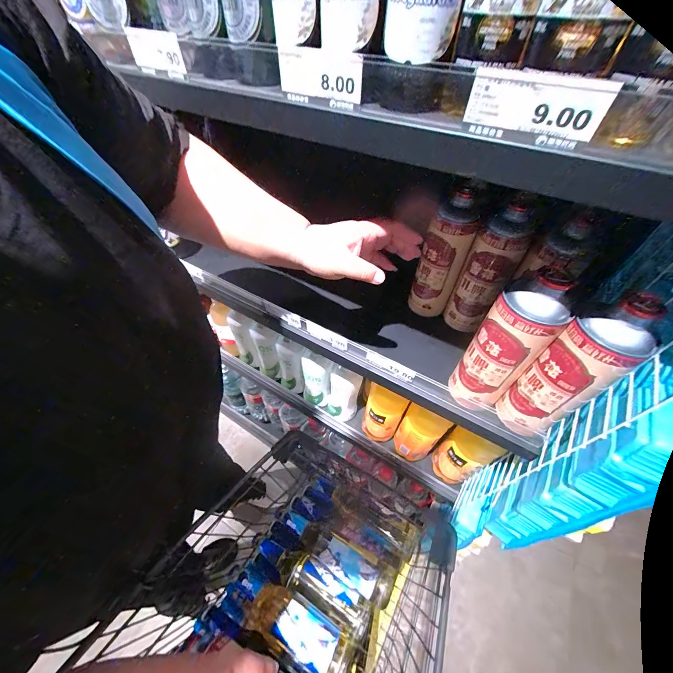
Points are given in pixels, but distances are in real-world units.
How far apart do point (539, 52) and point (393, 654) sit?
0.950 m

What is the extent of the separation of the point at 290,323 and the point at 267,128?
0.342 meters

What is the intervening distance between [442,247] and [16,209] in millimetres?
505

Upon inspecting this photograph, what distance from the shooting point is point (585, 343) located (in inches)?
12.37

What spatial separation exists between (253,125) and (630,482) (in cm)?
56.6

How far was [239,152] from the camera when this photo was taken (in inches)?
14.80

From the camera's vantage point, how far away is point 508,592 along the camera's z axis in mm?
1012

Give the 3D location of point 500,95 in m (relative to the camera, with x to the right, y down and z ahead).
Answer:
(0.121, -0.178, 0.214)

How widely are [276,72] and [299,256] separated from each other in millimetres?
184

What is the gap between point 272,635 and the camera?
540 mm

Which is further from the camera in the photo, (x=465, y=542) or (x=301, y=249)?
(x=465, y=542)

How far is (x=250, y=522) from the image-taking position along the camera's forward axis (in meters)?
1.102

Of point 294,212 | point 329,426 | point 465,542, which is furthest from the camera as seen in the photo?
point 329,426

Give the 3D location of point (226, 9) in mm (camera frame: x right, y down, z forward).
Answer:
(-112, -334, 295)

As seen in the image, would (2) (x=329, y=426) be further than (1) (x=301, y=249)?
Yes

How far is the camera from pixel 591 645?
910mm

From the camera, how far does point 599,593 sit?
952 millimetres

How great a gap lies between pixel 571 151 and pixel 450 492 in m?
0.744

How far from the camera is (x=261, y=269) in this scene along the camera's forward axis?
71.3cm

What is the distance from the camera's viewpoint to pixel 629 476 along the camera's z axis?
0.974 ft

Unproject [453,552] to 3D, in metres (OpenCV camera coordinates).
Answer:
(0.198, 0.364, 0.489)

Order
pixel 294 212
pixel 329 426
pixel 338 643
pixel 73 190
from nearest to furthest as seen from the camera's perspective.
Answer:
pixel 73 190, pixel 294 212, pixel 338 643, pixel 329 426

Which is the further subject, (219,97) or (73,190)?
(219,97)
